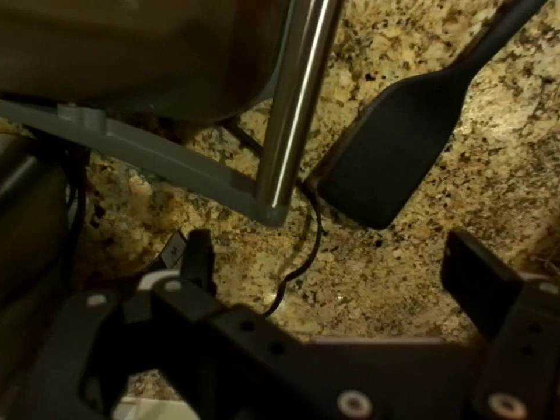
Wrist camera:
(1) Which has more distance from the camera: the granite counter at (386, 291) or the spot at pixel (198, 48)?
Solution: granite counter at (386, 291)
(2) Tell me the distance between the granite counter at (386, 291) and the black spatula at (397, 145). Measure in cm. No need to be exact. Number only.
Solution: 20
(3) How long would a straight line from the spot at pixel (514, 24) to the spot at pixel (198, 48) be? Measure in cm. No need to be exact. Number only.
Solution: 28
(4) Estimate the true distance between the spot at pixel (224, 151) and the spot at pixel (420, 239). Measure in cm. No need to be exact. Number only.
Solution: 24
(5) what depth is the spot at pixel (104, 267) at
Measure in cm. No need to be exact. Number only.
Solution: 48
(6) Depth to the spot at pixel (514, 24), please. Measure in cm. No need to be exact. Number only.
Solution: 37
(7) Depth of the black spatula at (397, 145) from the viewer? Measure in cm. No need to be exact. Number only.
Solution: 42
